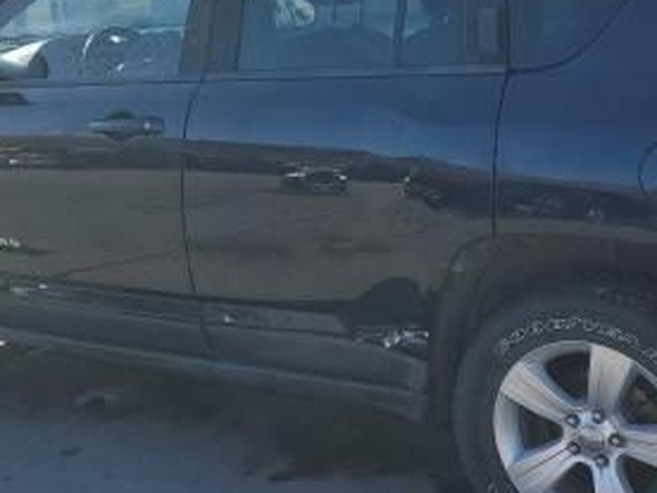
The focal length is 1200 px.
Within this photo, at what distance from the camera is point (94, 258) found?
412cm

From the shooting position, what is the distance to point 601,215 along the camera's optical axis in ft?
9.95

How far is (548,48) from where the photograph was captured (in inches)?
125

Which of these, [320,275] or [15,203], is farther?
[15,203]

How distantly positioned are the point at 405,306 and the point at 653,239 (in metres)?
0.79

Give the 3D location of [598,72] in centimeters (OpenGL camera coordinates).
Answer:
(71, 45, -308)

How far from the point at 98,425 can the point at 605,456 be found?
214 centimetres

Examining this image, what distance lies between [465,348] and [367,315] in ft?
1.02

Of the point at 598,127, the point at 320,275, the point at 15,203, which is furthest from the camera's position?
the point at 15,203

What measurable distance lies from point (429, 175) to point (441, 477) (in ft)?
3.91

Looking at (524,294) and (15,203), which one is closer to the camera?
(524,294)

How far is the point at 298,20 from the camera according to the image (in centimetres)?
367

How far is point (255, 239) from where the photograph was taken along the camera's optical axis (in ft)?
12.1

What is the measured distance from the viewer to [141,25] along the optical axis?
4067 millimetres

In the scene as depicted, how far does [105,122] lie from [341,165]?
936mm

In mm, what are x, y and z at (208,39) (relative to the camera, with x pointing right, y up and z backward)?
(-379, 656, -3797)

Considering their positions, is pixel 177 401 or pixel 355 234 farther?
pixel 177 401

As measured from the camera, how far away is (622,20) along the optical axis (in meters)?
3.09

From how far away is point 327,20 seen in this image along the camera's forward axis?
3.61m

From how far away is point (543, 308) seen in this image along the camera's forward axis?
3.19m

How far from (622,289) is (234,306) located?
1.29 meters

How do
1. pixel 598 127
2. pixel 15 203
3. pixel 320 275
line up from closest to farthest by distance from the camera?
pixel 598 127 < pixel 320 275 < pixel 15 203

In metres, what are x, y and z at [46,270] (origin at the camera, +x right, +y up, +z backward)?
(-0.98, -0.08, -4.27)
